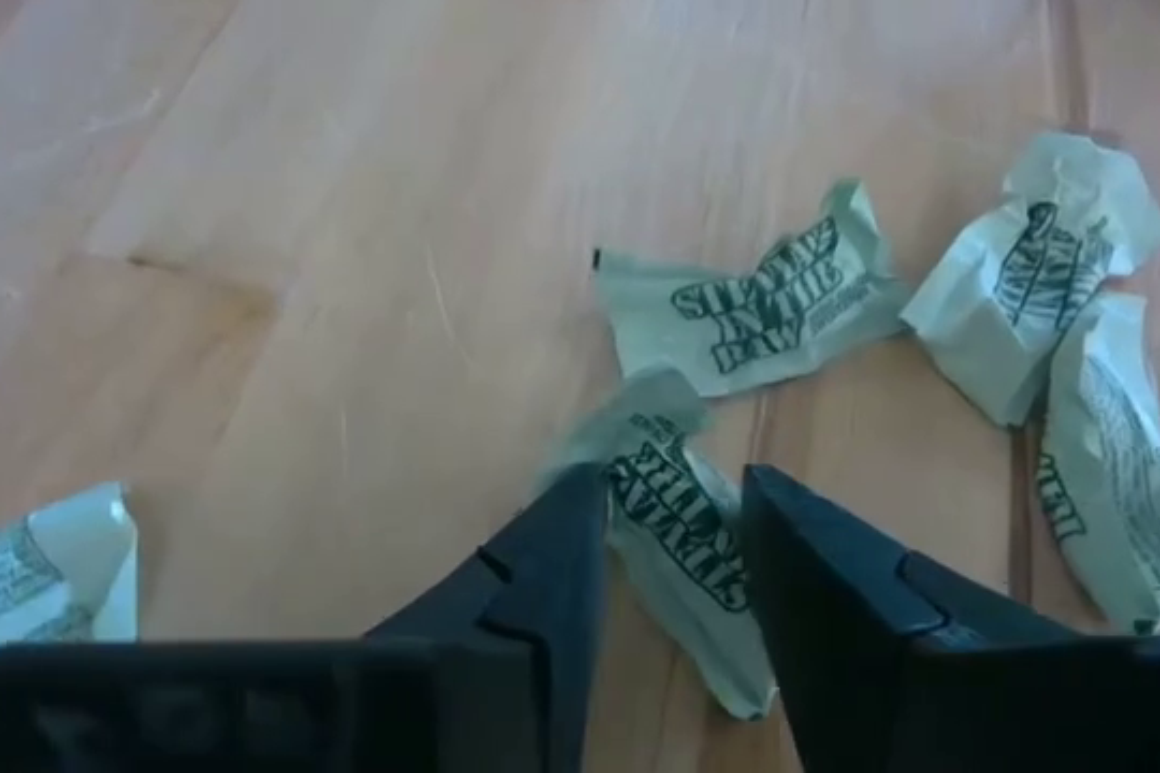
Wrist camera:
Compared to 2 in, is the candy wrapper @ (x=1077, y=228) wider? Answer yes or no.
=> No
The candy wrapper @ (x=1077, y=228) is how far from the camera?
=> 0.125 m
